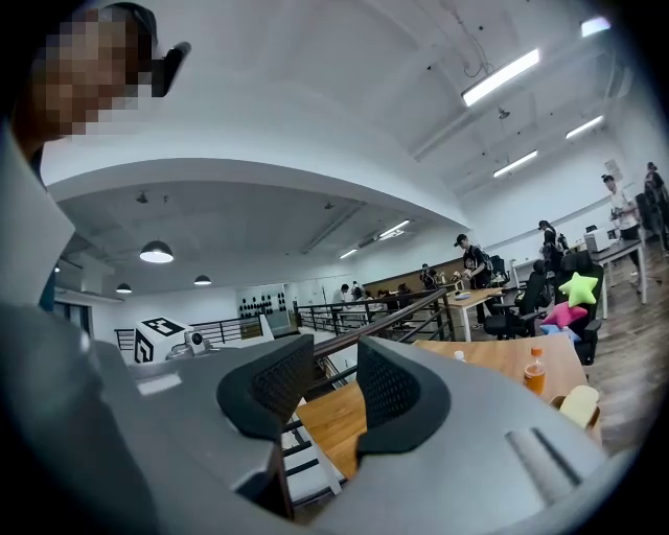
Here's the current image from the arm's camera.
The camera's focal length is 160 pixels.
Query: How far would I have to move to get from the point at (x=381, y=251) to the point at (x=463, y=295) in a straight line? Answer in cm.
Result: 492.5
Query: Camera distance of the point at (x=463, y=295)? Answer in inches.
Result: 79.9
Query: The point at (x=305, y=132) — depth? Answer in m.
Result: 1.226
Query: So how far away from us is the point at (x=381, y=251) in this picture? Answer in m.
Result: 6.855
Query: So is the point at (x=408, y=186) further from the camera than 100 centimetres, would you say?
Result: yes
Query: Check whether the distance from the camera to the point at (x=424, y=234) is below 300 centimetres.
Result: no
